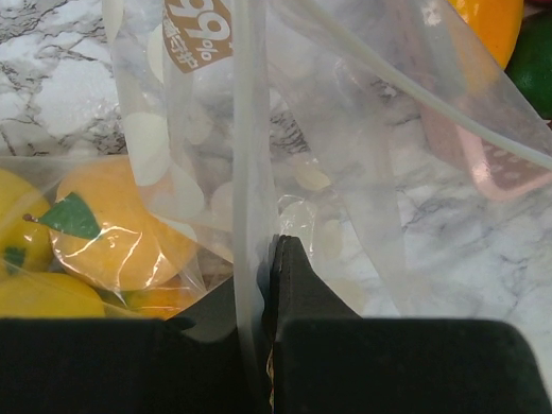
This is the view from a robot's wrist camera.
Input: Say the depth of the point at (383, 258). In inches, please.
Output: About 12 inches.
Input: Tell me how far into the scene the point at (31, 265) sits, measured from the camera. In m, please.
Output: About 0.21 metres.
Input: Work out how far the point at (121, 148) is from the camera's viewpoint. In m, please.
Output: I'd say 0.27 metres.
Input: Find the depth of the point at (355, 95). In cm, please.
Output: Maybe 28 centimetres.
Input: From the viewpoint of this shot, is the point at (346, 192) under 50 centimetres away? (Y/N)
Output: Y
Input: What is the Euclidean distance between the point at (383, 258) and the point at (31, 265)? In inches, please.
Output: Close to 9 inches.
